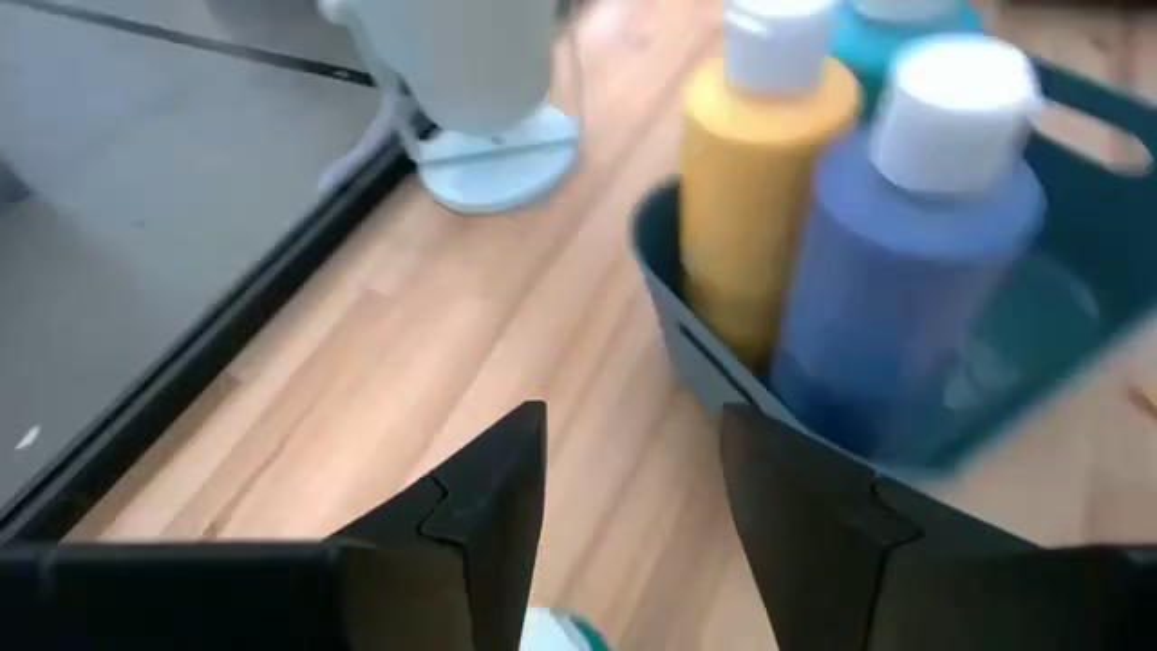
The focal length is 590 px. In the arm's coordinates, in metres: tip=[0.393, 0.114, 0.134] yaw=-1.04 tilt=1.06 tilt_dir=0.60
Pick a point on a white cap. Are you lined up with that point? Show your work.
White cap: pixel (962, 96)
Spot straight below the gripper: (656, 626)
Gap right in the image ≈ 0.069 m
Gap up in the image ≈ 0.055 m
Image right, in the arm's axes = (cos(yaw), sin(yaw)) = (cos(-1.04), sin(-1.04)) = (0.506, -0.862)
Image up, in the arm's axes = (-sin(yaw), cos(yaw)) = (0.862, 0.506)
Move = gap right × image right + gap up × image up = 0.069 × (0.506, -0.862) + 0.055 × (0.862, 0.506) = (0.082, -0.032) m
New position = tip + move = (0.393, 0.114) + (0.082, -0.032) = (0.475, 0.082) m
Length of the move = √(0.082² + (-0.032)²) = 0.088 m
Lined up (within 0.02 m)? 0.088 ≥ 0.02, so no
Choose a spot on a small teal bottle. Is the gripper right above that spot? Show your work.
Small teal bottle: pixel (881, 26)
Spot straight below the gripper: (656, 626)
Gap right in the image ≈ 0.076 m
Gap up in the image ≈ 0.116 m
Image right, in the arm's axes = (cos(yaw), sin(yaw)) = (cos(-1.04), sin(-1.04)) = (0.506, -0.862)
Image up, in the arm's axes = (-sin(yaw), cos(yaw)) = (0.862, 0.506)
Move = gap right × image right + gap up × image up = 0.076 × (0.506, -0.862) + 0.116 × (0.862, 0.506) = (0.138, -0.007) m
New position = tip + move = (0.393, 0.114) + (0.138, -0.007) = (0.531, 0.107) m
Length of the move = √(0.138² + (-0.007)²) = 0.138 m
Lined up (within 0.02 m)? 0.138 ≥ 0.02, so no
